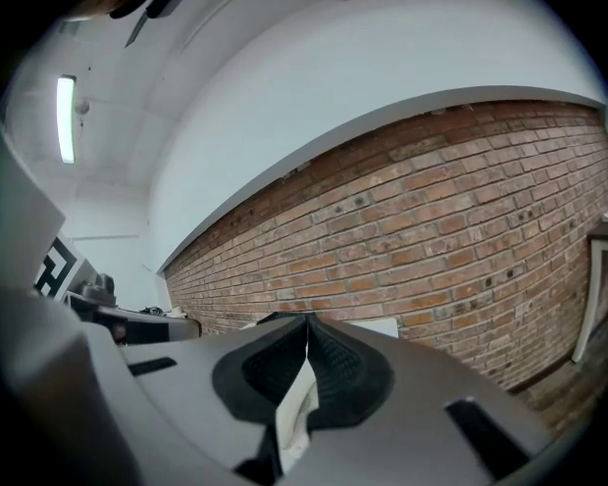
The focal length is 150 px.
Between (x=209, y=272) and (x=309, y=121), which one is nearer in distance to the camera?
(x=309, y=121)

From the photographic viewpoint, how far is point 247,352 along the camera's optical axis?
0.176ft

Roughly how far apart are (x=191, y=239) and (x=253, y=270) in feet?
2.295

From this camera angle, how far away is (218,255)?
3.228 ft

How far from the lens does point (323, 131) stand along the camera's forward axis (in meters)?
0.431

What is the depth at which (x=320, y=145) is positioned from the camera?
0.486m

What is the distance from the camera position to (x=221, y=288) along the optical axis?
3.242 ft

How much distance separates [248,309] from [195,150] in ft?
4.136

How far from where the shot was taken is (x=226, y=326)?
1.002 meters

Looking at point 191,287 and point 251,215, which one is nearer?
point 251,215

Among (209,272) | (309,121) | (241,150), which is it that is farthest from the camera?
(209,272)

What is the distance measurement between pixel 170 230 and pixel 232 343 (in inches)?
70.41

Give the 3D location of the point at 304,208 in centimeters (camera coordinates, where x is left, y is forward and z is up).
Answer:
(-0.2, 63.6, 15.2)

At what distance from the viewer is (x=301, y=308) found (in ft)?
2.168

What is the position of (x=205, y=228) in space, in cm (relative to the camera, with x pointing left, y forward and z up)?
(69.6, 93.9, 10.1)

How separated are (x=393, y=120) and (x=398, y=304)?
0.667m

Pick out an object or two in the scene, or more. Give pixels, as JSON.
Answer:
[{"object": "telephone", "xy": [297, 407]}]

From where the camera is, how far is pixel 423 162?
40.3 centimetres
